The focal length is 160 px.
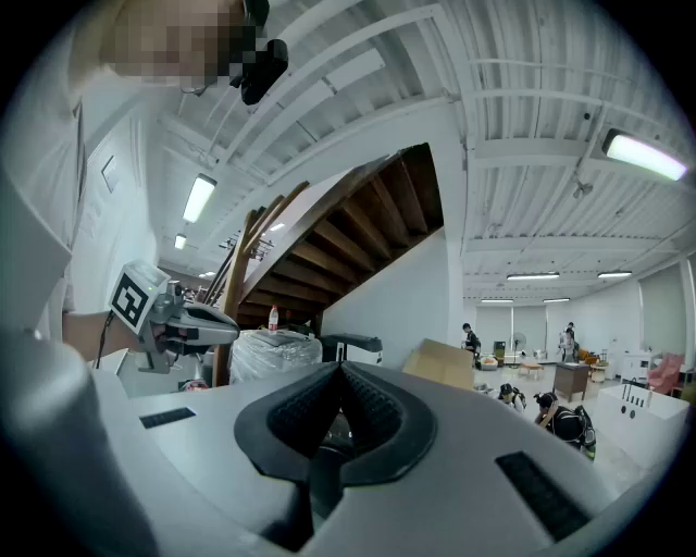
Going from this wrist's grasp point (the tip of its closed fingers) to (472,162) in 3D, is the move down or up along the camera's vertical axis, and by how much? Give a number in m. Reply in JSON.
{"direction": "up", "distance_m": 0.831}

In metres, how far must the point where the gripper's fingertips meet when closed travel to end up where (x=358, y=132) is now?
1.157

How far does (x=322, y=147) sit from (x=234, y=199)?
1.548 metres

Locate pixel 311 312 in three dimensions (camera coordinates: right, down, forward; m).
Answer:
(-0.532, 0.524, 2.394)

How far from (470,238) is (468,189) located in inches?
55.32

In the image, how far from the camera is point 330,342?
1.668 metres

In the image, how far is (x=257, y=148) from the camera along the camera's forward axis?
2.899 feet

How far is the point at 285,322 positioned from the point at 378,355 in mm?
1246

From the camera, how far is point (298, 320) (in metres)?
2.374

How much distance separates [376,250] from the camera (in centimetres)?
182.5

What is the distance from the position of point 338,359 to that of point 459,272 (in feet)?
6.824

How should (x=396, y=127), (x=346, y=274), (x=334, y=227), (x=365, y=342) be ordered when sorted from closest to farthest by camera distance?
(x=396, y=127), (x=334, y=227), (x=365, y=342), (x=346, y=274)

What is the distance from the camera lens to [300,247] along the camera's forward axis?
137.3cm

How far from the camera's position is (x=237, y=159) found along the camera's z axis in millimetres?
958

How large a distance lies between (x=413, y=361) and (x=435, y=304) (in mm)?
801

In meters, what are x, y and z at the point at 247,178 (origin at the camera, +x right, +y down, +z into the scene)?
(-1.074, -1.066, 1.451)

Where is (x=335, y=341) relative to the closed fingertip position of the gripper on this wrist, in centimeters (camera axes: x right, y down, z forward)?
(-11.5, 61.4, 155.4)

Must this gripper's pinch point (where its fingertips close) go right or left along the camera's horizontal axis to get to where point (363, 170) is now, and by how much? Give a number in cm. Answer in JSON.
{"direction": "right", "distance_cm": 12.2}

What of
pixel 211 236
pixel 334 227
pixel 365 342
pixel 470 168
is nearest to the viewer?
pixel 470 168

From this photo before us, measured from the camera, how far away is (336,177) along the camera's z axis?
1.177 metres

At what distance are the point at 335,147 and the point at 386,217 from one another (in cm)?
73.9

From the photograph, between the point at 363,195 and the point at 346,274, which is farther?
the point at 346,274

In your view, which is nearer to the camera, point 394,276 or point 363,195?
point 363,195

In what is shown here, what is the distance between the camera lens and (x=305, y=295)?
1.969 meters

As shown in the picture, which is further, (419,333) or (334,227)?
(419,333)

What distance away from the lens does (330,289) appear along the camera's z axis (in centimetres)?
202.2

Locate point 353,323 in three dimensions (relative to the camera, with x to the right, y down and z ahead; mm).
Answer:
(93, 621, 2169)
